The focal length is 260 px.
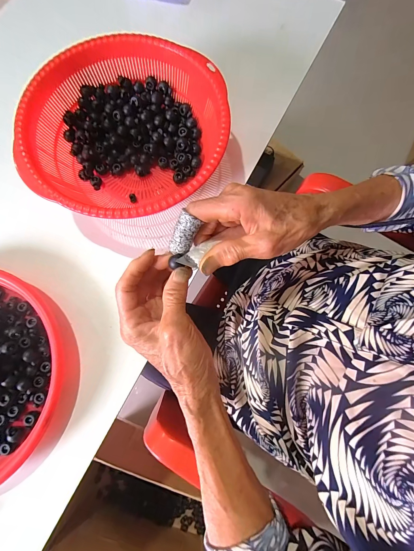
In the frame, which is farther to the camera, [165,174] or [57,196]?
[165,174]

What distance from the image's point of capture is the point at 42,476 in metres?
0.295

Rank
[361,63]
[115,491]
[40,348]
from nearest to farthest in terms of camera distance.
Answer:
1. [40,348]
2. [115,491]
3. [361,63]

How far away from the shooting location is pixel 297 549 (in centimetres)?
23.6

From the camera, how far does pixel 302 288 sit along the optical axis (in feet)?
1.026

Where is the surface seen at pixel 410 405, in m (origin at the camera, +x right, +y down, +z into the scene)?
(0.137, 0.088, 0.173)

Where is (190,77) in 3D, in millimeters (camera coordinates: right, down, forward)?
(-21, -251, 325)

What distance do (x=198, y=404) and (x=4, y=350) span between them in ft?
0.749

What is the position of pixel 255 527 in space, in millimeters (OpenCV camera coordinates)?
(44, 230, 234)

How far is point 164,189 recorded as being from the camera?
1.185ft

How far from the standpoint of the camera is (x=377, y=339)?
0.685ft

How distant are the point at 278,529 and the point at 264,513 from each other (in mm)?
17

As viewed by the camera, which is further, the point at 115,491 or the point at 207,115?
the point at 115,491

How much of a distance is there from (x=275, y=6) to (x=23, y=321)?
70.3 cm

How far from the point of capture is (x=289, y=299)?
315 mm

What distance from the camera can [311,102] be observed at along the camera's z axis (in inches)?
55.87

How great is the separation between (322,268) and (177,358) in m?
0.216

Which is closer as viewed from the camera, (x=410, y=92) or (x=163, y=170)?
(x=163, y=170)

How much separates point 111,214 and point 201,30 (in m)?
0.435

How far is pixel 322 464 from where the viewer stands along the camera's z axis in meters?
0.223

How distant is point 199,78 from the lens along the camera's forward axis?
0.317 meters

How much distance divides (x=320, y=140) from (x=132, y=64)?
1.628 m

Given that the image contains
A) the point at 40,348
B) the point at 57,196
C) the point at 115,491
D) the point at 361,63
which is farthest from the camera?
the point at 361,63
